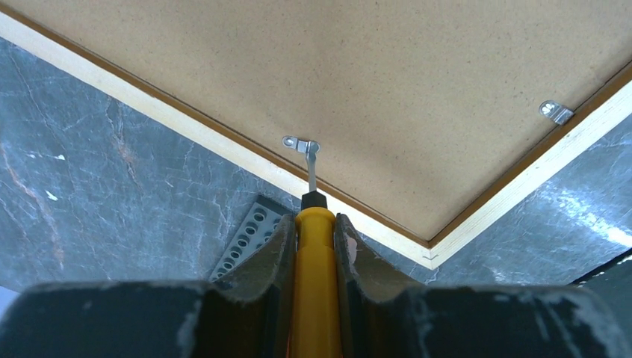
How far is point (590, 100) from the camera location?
158mm

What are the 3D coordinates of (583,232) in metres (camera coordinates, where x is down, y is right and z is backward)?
(0.036, 0.181, -0.214)

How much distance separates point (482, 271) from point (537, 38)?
17.1 cm

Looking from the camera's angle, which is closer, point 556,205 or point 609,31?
point 609,31

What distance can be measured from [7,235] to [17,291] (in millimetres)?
96

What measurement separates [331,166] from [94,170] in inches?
7.24

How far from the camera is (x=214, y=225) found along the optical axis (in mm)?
261

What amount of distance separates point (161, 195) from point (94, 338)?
0.242 metres

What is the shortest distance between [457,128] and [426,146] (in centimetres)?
2.0

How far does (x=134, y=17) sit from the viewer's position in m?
0.171

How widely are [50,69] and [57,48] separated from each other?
40 millimetres

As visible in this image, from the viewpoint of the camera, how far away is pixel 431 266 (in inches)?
8.80

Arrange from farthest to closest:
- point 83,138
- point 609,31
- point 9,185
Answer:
point 9,185, point 83,138, point 609,31

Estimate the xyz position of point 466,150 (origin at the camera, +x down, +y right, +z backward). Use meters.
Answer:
(-0.016, 0.087, -0.184)

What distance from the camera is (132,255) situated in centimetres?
29.8

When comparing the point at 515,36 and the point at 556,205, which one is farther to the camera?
the point at 556,205

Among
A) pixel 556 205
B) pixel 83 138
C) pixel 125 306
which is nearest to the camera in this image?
pixel 125 306

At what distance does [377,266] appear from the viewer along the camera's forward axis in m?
0.087

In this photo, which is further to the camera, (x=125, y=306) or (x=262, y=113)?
(x=262, y=113)

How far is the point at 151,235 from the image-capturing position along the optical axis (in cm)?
27.9

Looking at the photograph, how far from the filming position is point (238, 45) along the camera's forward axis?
17.1 cm

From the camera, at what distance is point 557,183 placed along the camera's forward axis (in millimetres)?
197

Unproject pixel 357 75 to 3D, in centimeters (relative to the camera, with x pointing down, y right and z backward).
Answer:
(-5.5, 2.2, -17.1)
